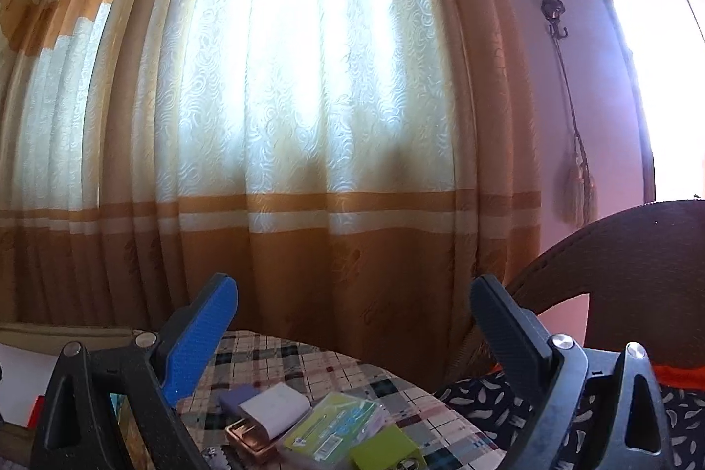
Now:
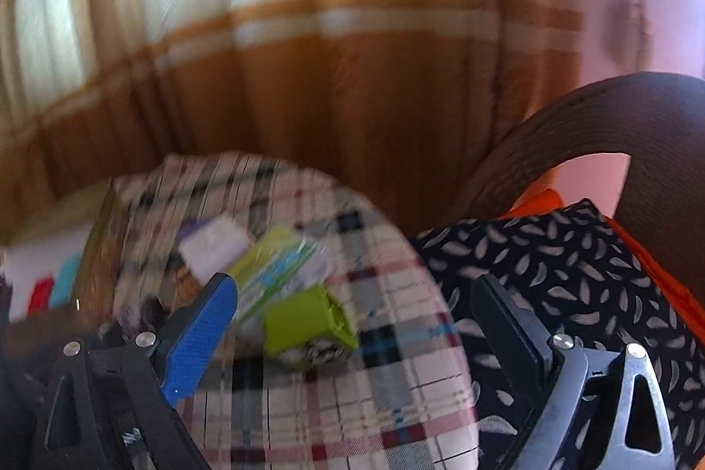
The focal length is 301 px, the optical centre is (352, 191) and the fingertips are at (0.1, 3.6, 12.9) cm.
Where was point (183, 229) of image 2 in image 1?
[215, 392]
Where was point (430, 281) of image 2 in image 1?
[461, 416]
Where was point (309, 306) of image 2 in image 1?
[393, 439]
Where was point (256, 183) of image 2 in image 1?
[284, 360]
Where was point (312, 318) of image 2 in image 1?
[398, 446]
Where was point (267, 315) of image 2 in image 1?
[352, 453]
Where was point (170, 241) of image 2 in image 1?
[203, 401]
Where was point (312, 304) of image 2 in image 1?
[394, 437]
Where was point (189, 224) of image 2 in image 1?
[222, 388]
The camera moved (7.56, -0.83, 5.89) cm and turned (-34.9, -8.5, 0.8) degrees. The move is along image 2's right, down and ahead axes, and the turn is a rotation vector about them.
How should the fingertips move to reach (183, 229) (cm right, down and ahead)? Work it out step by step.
Same point in image 1: (215, 392)
Lens distortion: large, but it mostly cancels out here
With the camera's turn undone = (215, 392) rotated by (34.9, 8.5, -0.8) degrees = (285, 182)
Parallax in x = 285 − 183 = 102 px
Pixels from centre = 285 − 352 = -67 px
Depth = (focal length × move right − pixels from centre × move ahead) / parallax = (301 × 7.56 − (-67) × 5.89) / 102 = (2275.56 − (-394.63)) / 102 = 2670.19 / 102 = 26.2 cm
Right of the camera ≈ -16.7 cm
Down from the camera ≈ 3.7 cm
From the fingertips = (right, down, depth) − fingertips = (-16.7, 3.7, 26.2) − (0.1, 3.6, 12.9) = (-16.8, 0.1, 13.3) cm
Is that point where the fingertips would close? no
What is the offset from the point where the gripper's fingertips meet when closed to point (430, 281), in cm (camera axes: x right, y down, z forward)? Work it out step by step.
Same point in image 1: (461, 416)
Lens distortion: too large to triangulate
Estimated depth ≈ 18.5 cm
Right of the camera ≈ 5.1 cm
Down from the camera ≈ 5.8 cm
From the fingertips = (right, down, depth) − fingertips = (5.1, 5.8, 18.5) − (0.1, 3.6, 12.9) = (5.0, 2.2, 5.6) cm
Is that point where the fingertips would close? no
